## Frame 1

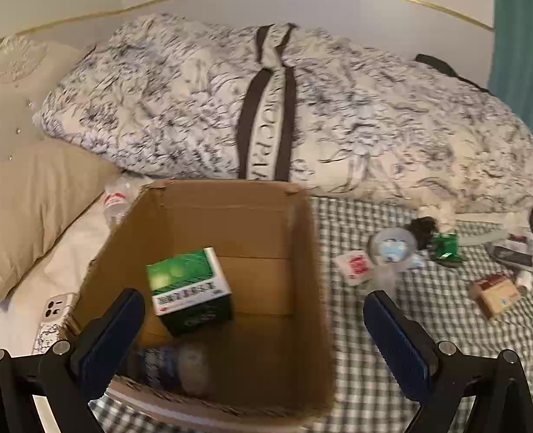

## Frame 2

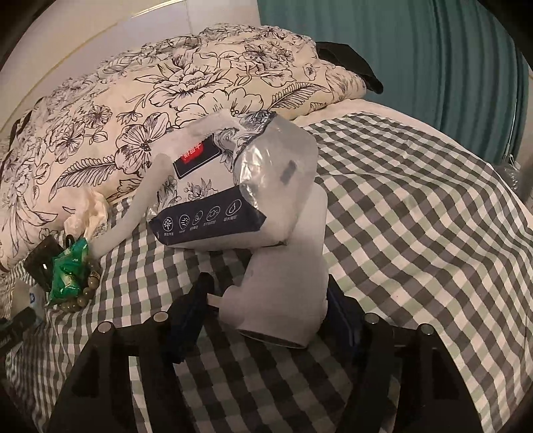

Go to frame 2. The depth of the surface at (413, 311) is 0.083 m.
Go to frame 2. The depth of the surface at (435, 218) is 0.114 m.
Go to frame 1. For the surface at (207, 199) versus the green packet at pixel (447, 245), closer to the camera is the surface at (207, 199).
